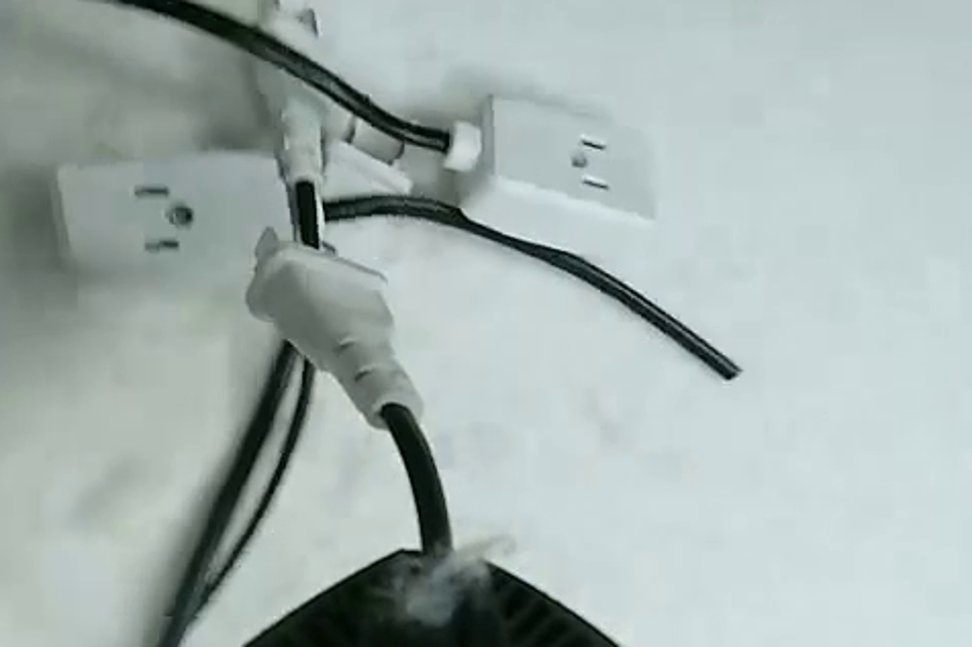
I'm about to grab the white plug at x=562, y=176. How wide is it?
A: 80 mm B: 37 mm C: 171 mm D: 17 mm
B
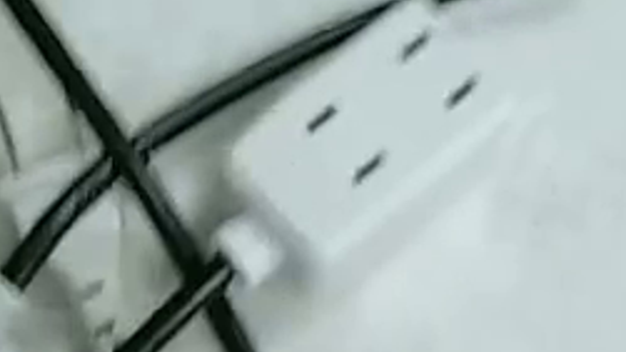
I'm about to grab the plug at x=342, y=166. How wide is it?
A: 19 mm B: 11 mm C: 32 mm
C
